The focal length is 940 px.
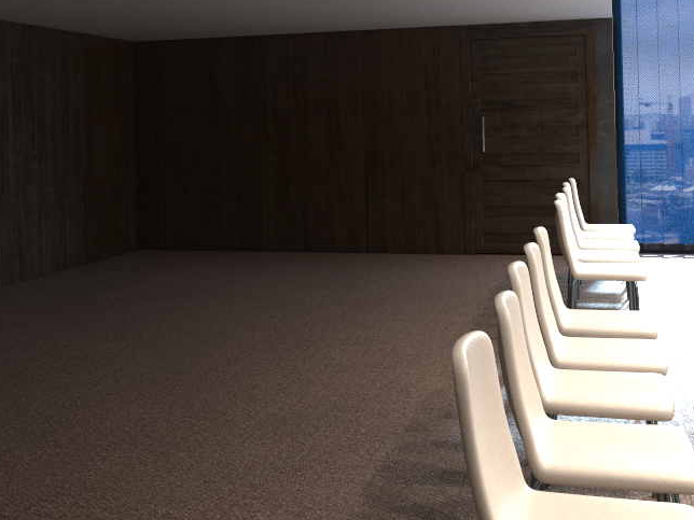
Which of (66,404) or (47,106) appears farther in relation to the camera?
(47,106)

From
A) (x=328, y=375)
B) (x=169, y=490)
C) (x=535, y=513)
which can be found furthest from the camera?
(x=328, y=375)

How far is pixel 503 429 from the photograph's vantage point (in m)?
2.49

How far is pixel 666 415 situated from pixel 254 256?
754cm

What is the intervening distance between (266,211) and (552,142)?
3.27 meters

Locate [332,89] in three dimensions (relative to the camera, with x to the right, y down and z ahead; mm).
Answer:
(-162, -1881, 10337)

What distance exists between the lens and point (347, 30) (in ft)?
33.4

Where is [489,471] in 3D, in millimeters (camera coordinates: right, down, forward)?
(345, 501, 2391)

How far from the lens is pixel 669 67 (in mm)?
9572

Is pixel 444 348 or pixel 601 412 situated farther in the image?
pixel 444 348

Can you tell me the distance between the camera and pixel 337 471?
4.05m

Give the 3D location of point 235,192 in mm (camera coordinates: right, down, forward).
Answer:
(-1277, -779, 10819)

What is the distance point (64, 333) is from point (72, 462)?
271 cm

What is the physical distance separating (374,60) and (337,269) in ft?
7.93

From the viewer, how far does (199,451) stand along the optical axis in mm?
4316

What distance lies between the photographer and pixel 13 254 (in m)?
8.94

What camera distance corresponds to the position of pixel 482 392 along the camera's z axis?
7.96 ft

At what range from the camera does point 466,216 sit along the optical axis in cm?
1014

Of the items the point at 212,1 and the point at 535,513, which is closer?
the point at 535,513

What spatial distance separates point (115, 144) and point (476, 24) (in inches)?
168

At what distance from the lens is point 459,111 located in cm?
998

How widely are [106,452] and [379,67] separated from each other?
6.67 m

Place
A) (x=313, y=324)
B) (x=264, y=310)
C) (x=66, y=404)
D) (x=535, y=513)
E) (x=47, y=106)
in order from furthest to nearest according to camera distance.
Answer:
(x=47, y=106) → (x=264, y=310) → (x=313, y=324) → (x=66, y=404) → (x=535, y=513)
